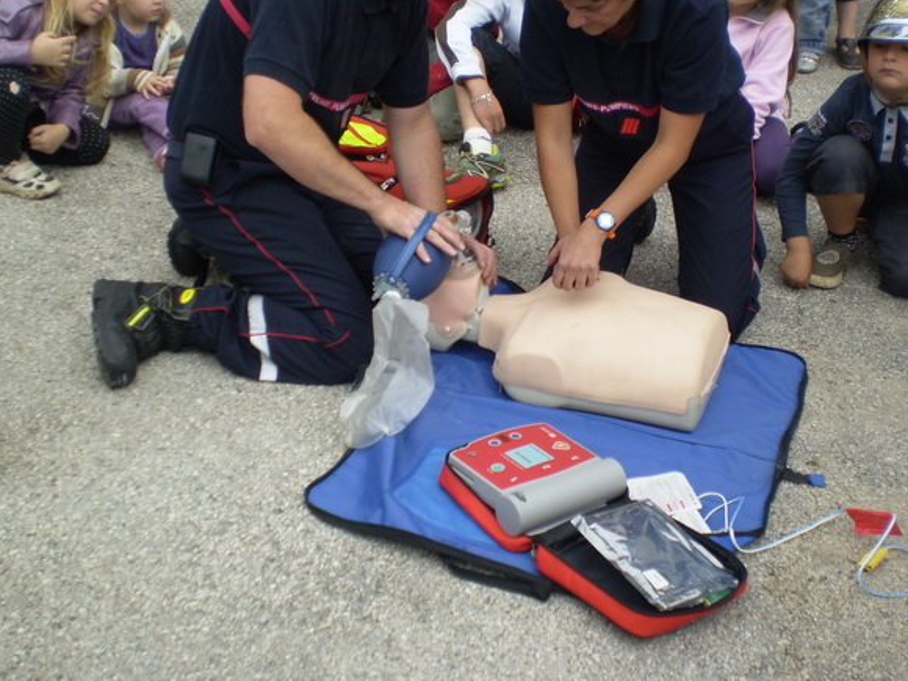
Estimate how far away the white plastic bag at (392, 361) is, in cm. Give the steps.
Edges: (413, 300), (364, 448)
True size ~ 37.5 cm
Apparent size = sqrt((413 - 364)**2 + (448 - 300)**2) = 156 px
Focal length ~ 1200 px
Distance = focal length * true size / apparent size = 1200 * 37.5 / 156 = 288.5 cm
